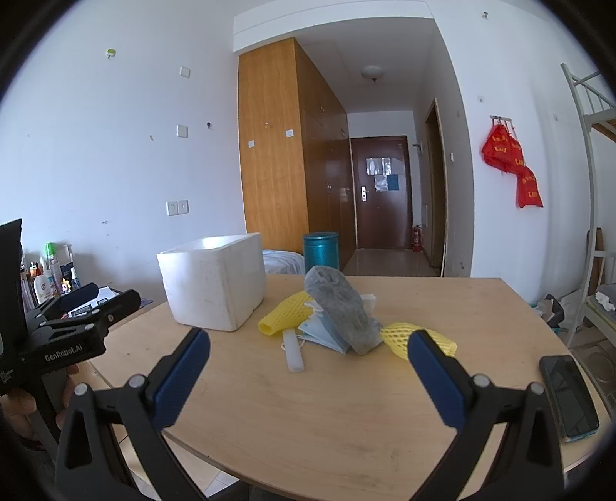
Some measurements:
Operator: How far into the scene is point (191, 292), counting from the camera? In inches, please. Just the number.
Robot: 16.3
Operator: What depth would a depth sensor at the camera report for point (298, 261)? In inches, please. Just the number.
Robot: 72.5
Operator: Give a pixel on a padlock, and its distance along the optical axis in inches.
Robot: No padlock visible.
